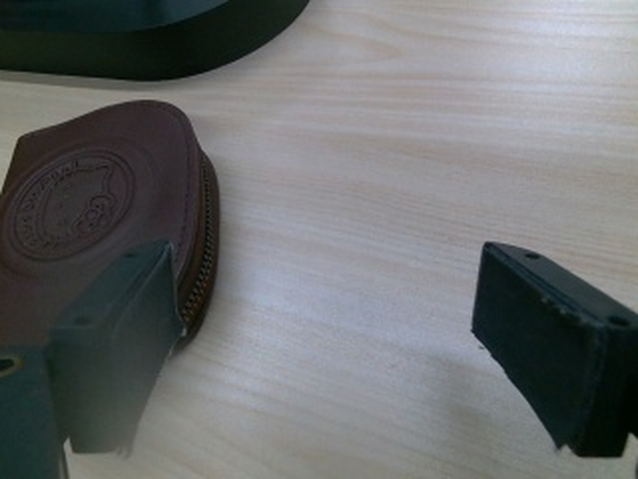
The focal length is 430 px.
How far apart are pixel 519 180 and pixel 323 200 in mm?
71

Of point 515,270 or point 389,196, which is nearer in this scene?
point 515,270

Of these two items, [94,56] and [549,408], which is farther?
[94,56]

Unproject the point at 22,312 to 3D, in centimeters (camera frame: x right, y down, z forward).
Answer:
(-9.4, 2.3, 13.0)

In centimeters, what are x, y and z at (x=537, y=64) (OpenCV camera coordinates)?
(9.0, -7.3, 18.7)

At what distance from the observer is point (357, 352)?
13.9 centimetres

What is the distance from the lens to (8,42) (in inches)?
8.60

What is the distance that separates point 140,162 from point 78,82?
4.47 inches

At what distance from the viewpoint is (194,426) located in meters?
0.134

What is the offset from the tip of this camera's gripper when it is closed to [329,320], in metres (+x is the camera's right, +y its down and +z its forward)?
(0.003, 0.018, 0.033)

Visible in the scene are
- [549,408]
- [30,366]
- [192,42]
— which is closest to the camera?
[30,366]

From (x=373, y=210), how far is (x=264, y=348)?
64mm

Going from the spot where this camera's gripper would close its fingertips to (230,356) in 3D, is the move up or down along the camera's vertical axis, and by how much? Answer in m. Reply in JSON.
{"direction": "down", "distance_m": 0.031}

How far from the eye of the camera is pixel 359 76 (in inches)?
7.78

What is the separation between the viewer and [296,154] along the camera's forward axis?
0.596ft

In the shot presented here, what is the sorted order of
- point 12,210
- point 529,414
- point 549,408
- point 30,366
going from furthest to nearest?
point 12,210 → point 529,414 → point 549,408 → point 30,366

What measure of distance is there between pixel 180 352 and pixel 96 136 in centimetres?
9.2

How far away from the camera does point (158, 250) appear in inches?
3.48

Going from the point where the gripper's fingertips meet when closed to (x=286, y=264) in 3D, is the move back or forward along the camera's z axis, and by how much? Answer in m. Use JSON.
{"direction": "forward", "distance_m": 0.045}

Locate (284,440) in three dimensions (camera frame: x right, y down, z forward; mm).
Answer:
(-11, 60, 129)

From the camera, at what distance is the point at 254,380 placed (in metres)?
0.139

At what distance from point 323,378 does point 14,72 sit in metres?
0.254

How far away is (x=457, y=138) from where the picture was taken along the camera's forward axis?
6.87 inches

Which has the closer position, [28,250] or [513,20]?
[28,250]

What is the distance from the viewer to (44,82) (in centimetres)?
23.2

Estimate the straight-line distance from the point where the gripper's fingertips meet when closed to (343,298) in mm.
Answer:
39

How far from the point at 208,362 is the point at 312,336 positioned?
3.6 centimetres
